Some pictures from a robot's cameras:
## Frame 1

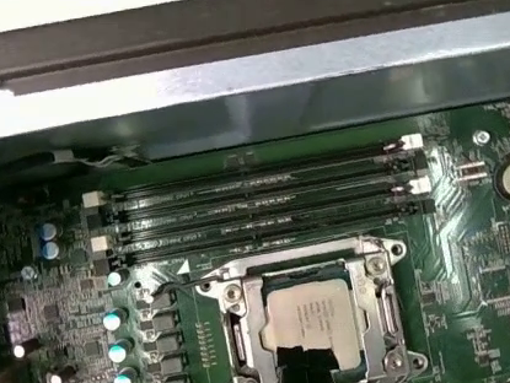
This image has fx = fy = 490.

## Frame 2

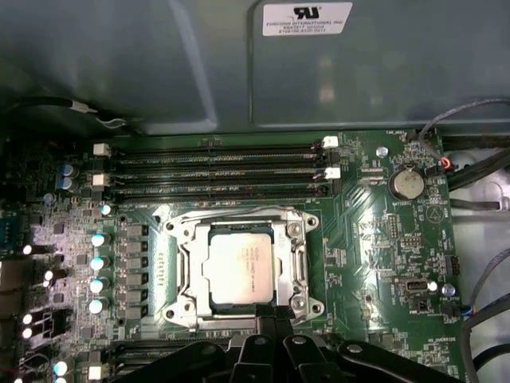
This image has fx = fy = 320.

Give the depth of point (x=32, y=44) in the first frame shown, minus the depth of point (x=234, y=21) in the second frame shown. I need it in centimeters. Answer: -2.4 centimetres.
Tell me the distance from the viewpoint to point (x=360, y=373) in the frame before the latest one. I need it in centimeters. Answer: 22.8 centimetres.
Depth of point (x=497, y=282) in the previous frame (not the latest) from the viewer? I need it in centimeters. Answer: 23.4 centimetres.
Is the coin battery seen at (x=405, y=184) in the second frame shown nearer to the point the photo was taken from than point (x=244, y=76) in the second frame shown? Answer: No.
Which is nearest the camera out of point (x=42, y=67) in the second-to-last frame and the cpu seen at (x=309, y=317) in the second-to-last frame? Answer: Point (x=42, y=67) in the second-to-last frame.
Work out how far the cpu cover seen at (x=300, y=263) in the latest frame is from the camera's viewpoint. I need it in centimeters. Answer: 20.1 centimetres.
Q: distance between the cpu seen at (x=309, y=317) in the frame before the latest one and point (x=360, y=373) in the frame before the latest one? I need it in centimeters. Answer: 3.7 centimetres.
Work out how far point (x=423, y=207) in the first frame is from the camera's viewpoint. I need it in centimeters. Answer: 23.6 centimetres.
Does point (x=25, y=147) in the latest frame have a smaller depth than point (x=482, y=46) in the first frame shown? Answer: No.
